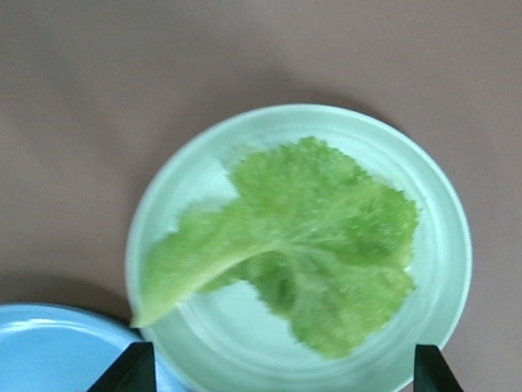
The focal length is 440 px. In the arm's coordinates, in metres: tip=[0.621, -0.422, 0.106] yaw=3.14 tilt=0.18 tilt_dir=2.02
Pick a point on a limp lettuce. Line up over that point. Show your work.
Limp lettuce: at (314, 232)
Going straight down, the gripper lands at: (281, 266)
Gap right in the image ≈ 0.020 m
Gap up in the image ≈ 0.021 m
Image right, in the arm's axes = (cos(yaw), sin(yaw)) = (cos(3.14), sin(3.14)) = (-1.000, 0.002)
Image up, in the arm's axes = (-sin(yaw), cos(yaw)) = (-0.002, -1.000)
Move = gap right · image right + gap up · image up = 0.020 · (-1.000, 0.002) + 0.021 · (-0.002, -1.000) = (-0.020, -0.021) m
Target = tip + move = (0.621, -0.422) + (-0.020, -0.021) = (0.601, -0.443) m
Distance to move = √((-0.020)² + (-0.021)²) = 0.029 m
Already lined up (within 0.02 m)? 0.029 ≥ 0.02, so no
